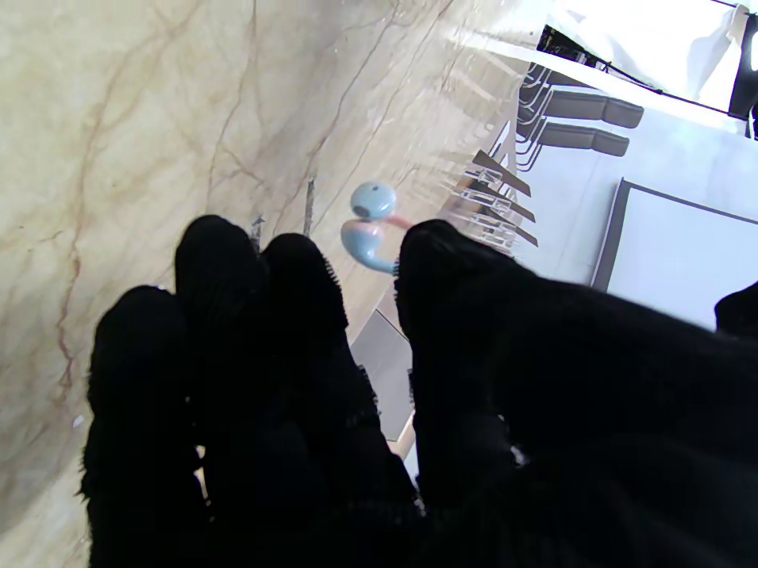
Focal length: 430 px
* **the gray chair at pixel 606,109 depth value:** 107.4 cm
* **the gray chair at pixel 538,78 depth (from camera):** 110.3 cm
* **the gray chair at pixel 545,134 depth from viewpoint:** 106.0 cm
